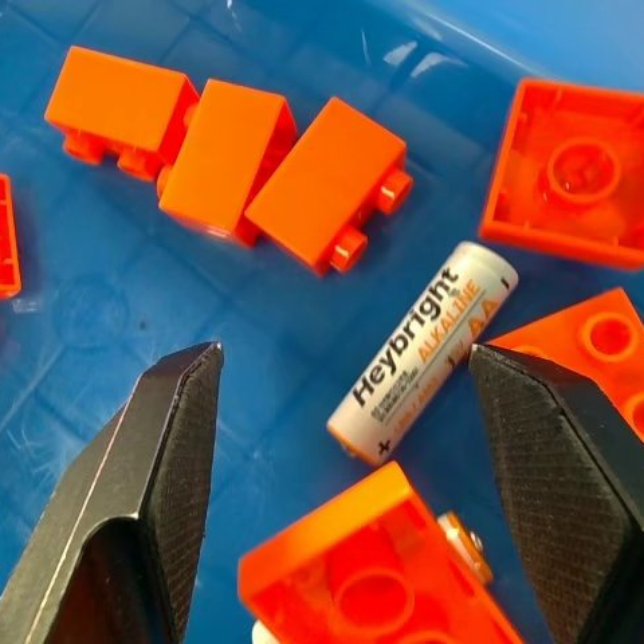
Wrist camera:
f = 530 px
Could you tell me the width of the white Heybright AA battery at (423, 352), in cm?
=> 1.6 centimeters.
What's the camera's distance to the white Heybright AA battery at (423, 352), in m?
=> 0.117 meters.
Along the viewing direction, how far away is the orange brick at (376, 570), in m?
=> 0.094 meters.
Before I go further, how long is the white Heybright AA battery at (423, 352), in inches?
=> 2.1 inches.
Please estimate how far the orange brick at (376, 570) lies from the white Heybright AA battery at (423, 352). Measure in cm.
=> 4.7 centimeters.
